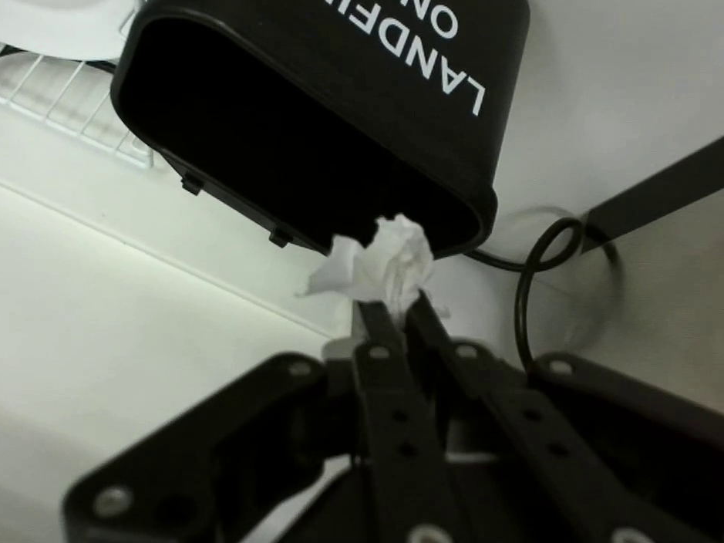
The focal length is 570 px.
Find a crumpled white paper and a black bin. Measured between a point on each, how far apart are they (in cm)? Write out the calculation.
Crumpled white paper: pixel (392, 257), depth ≈ 16.2 cm
Black bin: pixel (466, 35), depth ≈ 28.2 cm
Offset in the image plane ≈ 12.8 cm
Depth offset = 28.2 - 16.2 = 12.0 cm
Total distance = √(offset in the image plane² + depth offset²) = √(12.8² + 12.0²) = 17.5 cm
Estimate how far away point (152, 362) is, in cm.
51.3
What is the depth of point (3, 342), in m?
0.490
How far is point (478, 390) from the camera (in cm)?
10.9
